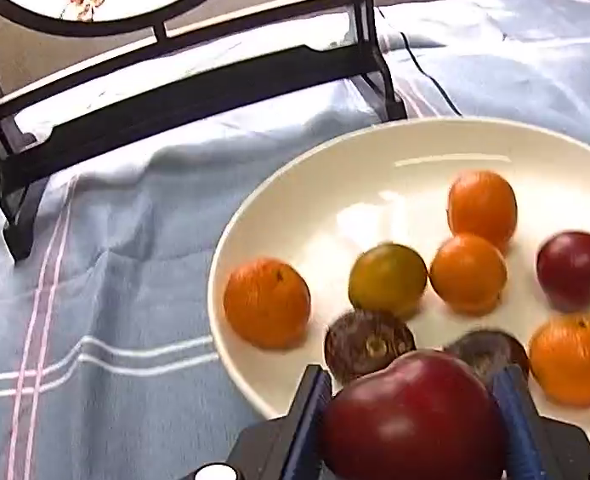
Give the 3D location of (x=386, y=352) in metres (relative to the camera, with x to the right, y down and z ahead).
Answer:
(0.039, 0.050, 0.225)

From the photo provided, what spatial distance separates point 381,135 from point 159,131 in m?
0.20

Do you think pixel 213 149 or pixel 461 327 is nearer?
pixel 461 327

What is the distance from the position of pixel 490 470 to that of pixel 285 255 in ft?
0.74

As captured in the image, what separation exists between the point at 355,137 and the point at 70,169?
0.950 ft

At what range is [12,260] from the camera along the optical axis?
0.40m

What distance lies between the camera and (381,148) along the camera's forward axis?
34.8 centimetres

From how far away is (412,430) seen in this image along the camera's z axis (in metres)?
0.09

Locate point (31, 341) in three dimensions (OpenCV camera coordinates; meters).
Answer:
(-0.181, 0.065, 0.317)

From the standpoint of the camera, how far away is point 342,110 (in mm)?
459

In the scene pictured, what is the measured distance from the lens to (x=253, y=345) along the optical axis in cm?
25.4

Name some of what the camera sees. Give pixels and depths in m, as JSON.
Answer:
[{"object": "dark red plum", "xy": [415, 437], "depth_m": 0.089}, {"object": "white plate", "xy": [334, 186], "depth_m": 0.339}]

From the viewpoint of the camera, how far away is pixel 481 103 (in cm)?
42.3

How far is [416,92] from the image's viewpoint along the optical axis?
18.04 inches

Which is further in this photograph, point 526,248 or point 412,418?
point 526,248

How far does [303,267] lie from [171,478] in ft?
0.46

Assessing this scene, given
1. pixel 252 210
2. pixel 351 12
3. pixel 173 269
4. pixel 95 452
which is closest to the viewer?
pixel 95 452

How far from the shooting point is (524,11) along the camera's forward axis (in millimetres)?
576
